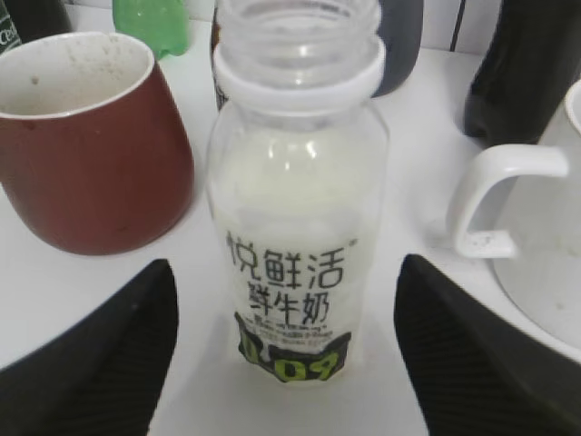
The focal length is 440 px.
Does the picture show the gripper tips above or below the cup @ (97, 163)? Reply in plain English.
In the picture, the gripper tips are below the cup @ (97, 163).
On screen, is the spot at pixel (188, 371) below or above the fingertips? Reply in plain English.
In the camera image, the spot at pixel (188, 371) is below the fingertips.
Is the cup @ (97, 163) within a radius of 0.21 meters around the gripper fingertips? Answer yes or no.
Yes
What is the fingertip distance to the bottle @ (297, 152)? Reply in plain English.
The gap between the jaw tips and the bottle @ (297, 152) is about 40 millimeters.
